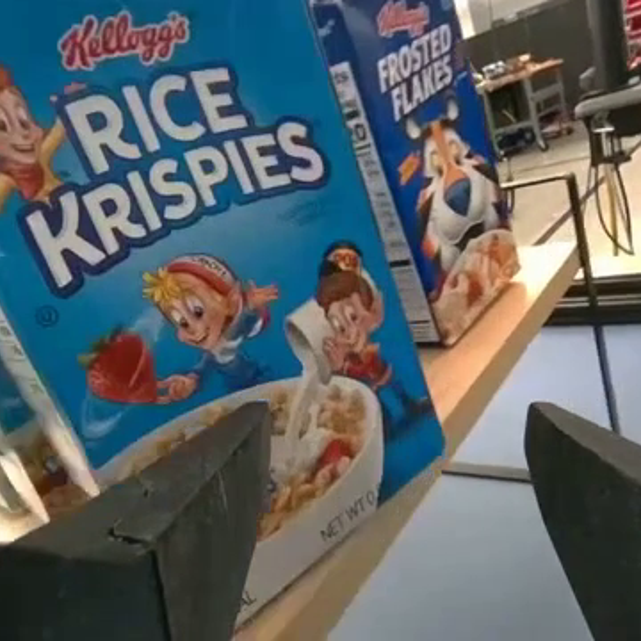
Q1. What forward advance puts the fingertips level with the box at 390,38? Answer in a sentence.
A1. Measured along the approach axis, the fingertips are short of the box at 390,38 by 109 millimeters.

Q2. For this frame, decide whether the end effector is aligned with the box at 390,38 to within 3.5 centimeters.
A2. no

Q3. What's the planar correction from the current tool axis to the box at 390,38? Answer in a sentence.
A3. To center the box at 390,38 on the tool axis, the gripper moves 4 millimeters to the right and 79 millimeters up.

